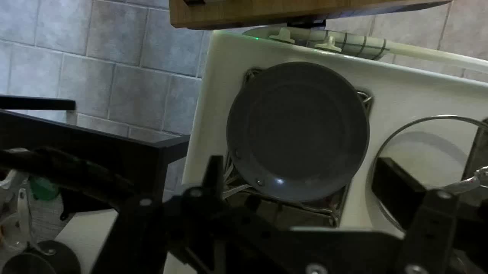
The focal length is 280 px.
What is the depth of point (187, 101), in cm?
139.2
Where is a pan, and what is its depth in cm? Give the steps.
Location: (299, 126)
Edges: (227, 131), (368, 131)
Apparent size = 368 - 227 = 141 px
Physical size: about 20.9 cm
Distance = focal length * physical size / apparent size = 280 * 20.9 / 141 = 41.5 cm
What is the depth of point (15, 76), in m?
1.50
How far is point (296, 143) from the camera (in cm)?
45.5
